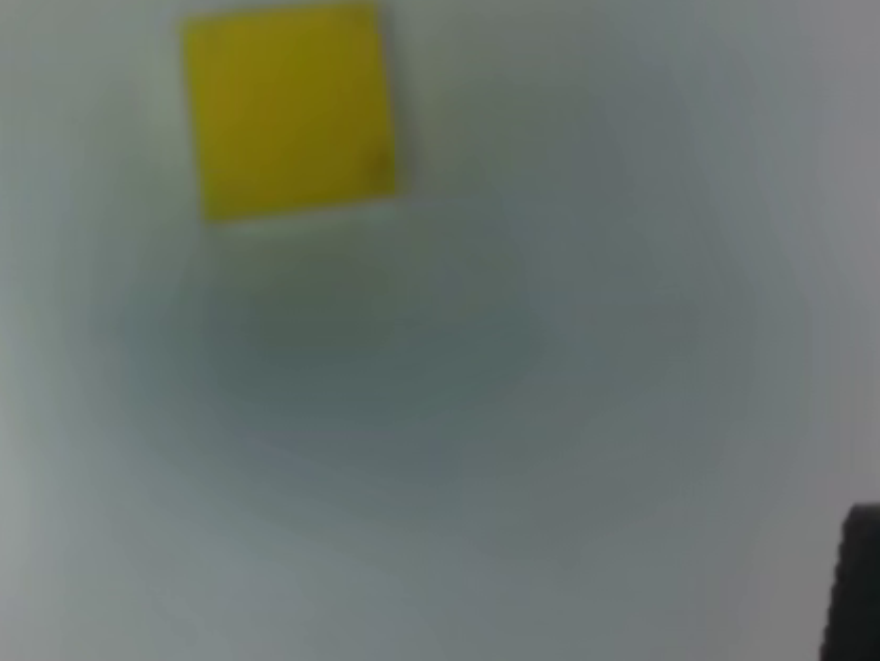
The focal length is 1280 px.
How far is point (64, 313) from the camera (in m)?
0.295
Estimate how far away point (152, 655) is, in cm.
29.3
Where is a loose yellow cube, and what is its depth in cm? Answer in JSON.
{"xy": [288, 108], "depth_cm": 26.4}
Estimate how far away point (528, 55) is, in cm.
30.9
